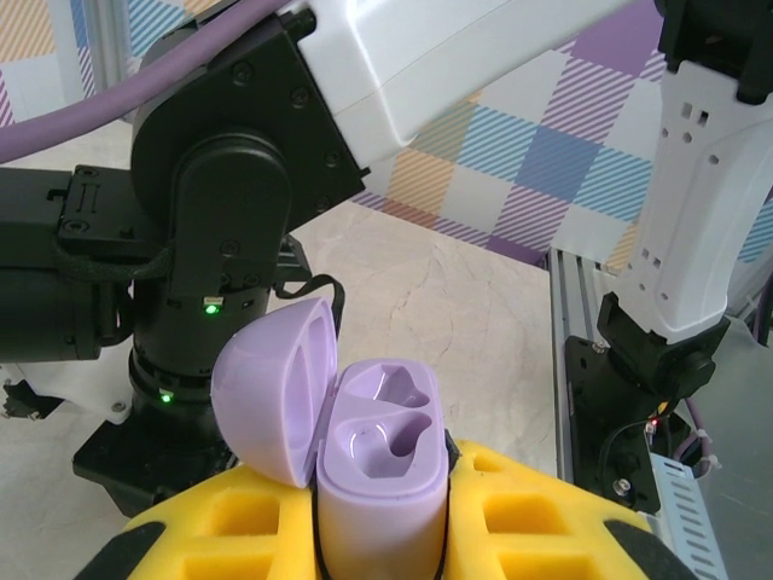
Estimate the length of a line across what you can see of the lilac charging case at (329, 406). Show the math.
True size ≈ 4.4 cm
Opposite edges: (260, 319), (441, 549)
Apparent size = sqrt((441 - 260)^2 + (549 - 319)^2) = 293 px
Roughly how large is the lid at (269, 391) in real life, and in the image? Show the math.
True size ≈ 2.7 cm
Opposite edges: (251, 468), (291, 305)
Apparent size = sqrt((291 - 251)^2 + (468 - 305)^2) = 168 px
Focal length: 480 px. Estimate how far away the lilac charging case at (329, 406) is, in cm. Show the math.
Depth = focal length * true size / apparent size = 480 * 4.4 / 293 = 7.2 cm
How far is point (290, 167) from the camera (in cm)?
15.3
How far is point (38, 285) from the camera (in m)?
0.161
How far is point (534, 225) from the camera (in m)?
0.713
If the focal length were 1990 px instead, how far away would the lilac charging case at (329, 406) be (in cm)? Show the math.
Depth = focal length * true size / apparent size = 1990 * 4.4 / 293 = 29.9 cm
